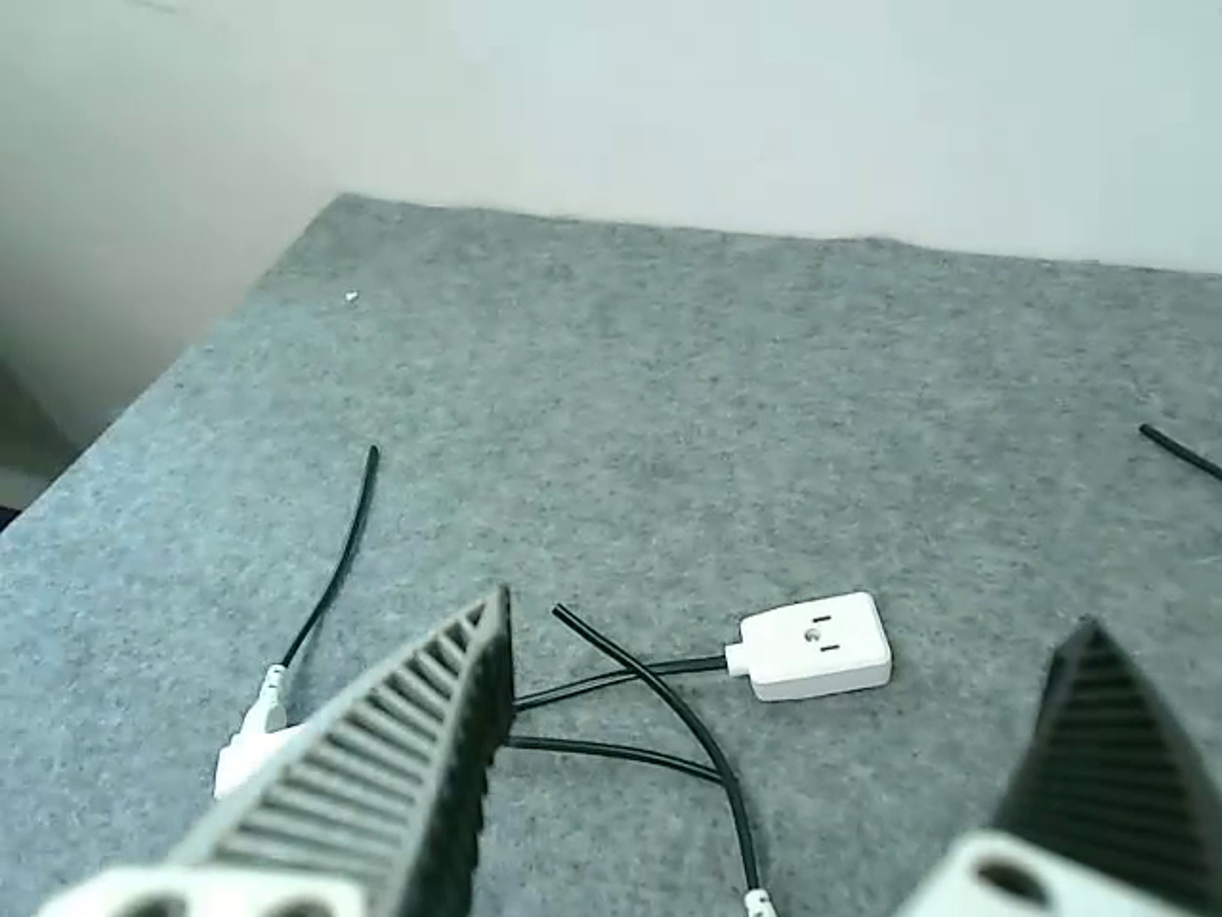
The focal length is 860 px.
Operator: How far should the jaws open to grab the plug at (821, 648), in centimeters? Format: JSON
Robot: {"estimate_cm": 3.3}
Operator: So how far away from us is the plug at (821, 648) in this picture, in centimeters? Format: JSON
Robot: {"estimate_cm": 30.7}
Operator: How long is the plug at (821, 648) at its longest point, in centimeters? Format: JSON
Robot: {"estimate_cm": 5.6}
